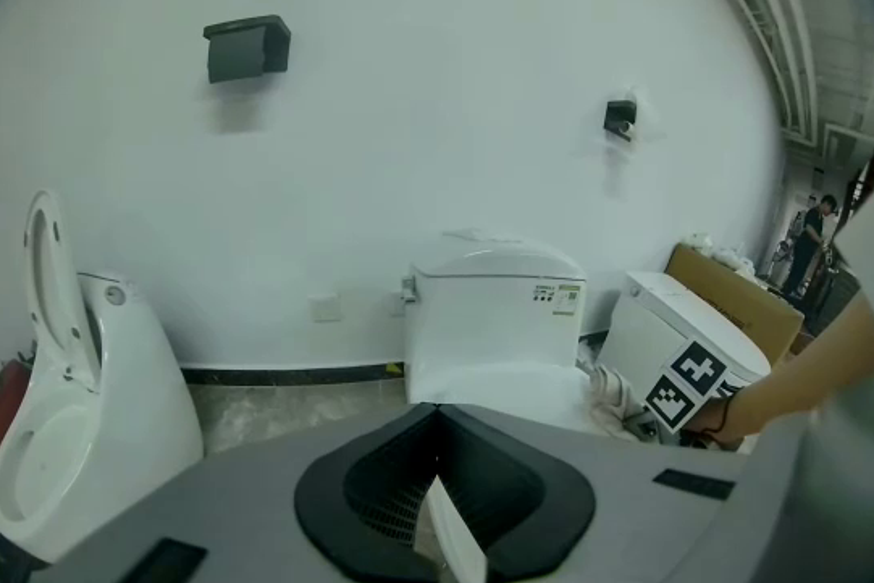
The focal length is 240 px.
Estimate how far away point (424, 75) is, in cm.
52.6
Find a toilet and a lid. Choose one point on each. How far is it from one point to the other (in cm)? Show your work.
Toilet: at (491, 307), depth ≈ 48.4 cm
Lid: at (459, 254), depth ≈ 44.6 cm
Difference in the image plane ≈ 12.5 cm
Depth difference = 48.4 − 44.6 = 3.8 cm
Distance = √(difference in the image plane² + depth difference²) = √(12.5² + 3.8²) = 13.1 cm
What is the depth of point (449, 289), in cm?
45.1
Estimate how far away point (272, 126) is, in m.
0.489
